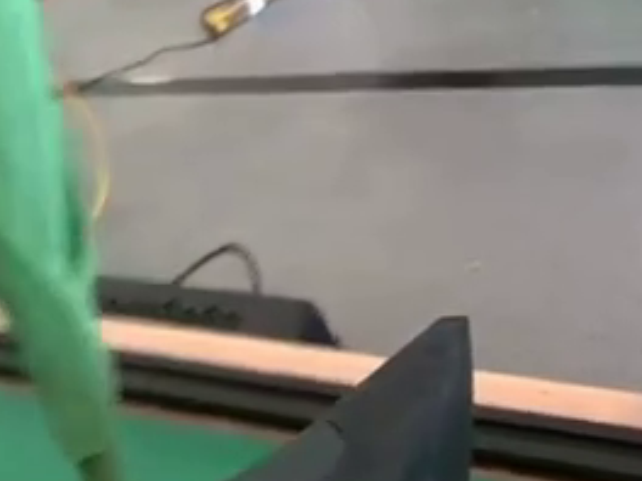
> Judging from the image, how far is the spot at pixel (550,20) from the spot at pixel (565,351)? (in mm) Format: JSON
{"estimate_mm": 1045}
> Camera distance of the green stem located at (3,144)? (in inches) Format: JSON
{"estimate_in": 3.9}
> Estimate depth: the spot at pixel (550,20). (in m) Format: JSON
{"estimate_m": 1.990}
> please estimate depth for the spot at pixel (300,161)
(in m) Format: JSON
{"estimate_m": 1.955}
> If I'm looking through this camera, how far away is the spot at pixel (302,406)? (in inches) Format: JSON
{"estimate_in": 14.3}
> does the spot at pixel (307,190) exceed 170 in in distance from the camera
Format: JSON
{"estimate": false}
